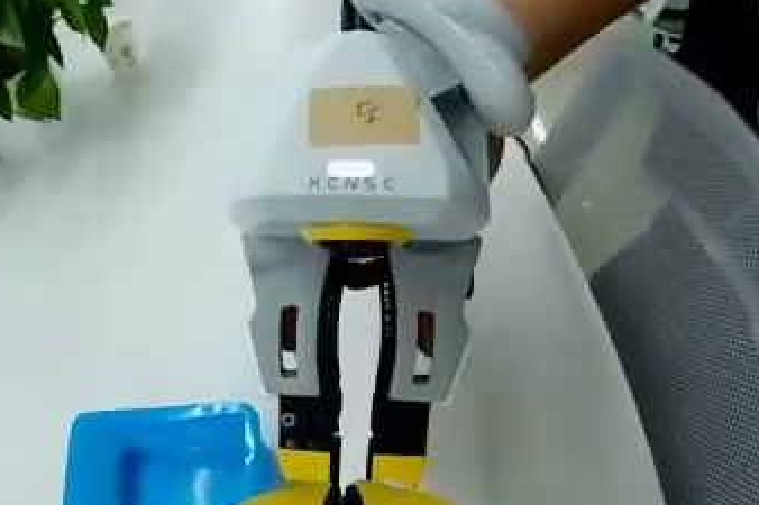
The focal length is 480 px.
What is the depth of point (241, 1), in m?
0.860
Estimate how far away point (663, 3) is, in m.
1.471
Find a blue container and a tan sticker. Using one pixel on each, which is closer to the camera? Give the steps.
Blue container: pixel (153, 474), depth ≈ 27.6 cm
Tan sticker: pixel (378, 111), depth ≈ 10.4 cm
Comparison: 10.4 < 27.6
Closer: tan sticker
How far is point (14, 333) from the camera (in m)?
0.364
